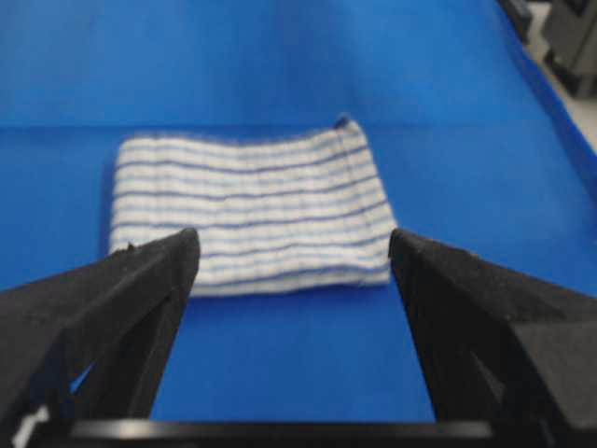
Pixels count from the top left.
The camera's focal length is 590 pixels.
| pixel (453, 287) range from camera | 0.117 m. |
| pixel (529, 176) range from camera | 0.465 m. |
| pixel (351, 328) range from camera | 0.360 m. |
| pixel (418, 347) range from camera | 0.141 m. |
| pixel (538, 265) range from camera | 0.405 m. |
